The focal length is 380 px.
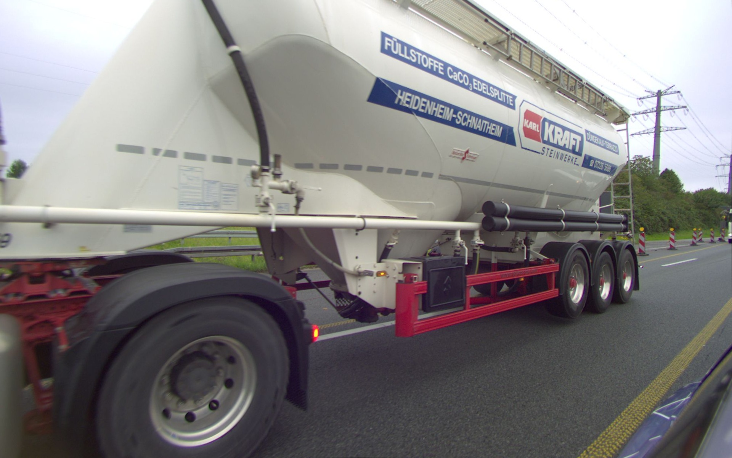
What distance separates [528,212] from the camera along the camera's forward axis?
479cm

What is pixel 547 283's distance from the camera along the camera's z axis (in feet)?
18.3

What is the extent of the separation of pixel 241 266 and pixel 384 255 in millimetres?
1439

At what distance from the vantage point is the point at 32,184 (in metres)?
2.43

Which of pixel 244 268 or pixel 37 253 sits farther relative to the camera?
pixel 244 268

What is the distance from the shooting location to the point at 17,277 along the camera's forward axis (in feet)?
9.61

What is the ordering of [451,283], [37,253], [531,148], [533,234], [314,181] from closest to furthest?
[37,253]
[314,181]
[531,148]
[533,234]
[451,283]

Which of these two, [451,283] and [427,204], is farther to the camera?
[451,283]

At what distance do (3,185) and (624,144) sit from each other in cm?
863

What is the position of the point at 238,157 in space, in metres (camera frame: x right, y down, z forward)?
(-0.94, -0.50, 2.93)

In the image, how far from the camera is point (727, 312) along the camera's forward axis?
21.6 ft

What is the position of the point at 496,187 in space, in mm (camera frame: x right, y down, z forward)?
(1630, -433, 4561)

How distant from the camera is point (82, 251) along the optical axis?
2.42 meters

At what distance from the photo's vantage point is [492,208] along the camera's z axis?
4.39 meters

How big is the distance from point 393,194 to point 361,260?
70cm

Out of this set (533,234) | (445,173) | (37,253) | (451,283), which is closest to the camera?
(37,253)

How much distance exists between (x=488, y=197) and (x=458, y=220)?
19.1 inches

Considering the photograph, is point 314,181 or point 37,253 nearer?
point 37,253

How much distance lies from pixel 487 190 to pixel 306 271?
2474mm

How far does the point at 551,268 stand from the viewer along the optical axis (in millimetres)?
5056

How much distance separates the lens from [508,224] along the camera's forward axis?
4419 mm

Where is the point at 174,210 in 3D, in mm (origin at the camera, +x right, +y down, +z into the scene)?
(-1268, -94, 2576)

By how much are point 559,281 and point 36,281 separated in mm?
5749
